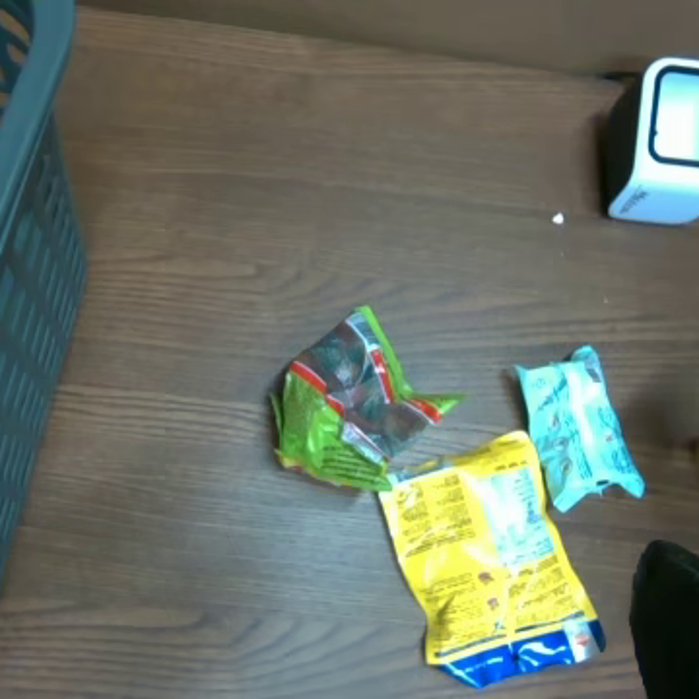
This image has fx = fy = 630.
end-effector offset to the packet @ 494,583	right by 15.3 cm, down by 29.6 cm, forward by 28.1 cm
